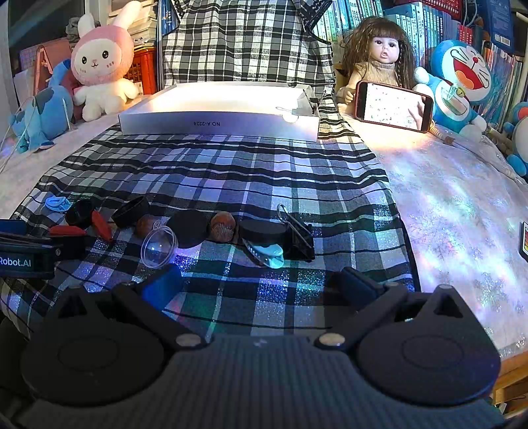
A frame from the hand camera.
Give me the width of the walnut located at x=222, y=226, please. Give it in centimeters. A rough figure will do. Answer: 2
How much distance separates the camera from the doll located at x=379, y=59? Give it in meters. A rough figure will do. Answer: 0.39
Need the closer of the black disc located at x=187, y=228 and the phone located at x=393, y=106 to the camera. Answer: black disc
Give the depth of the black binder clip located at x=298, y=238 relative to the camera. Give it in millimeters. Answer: 167
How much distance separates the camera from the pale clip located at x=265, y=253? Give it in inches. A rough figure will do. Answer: 6
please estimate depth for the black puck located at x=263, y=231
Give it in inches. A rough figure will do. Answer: 6
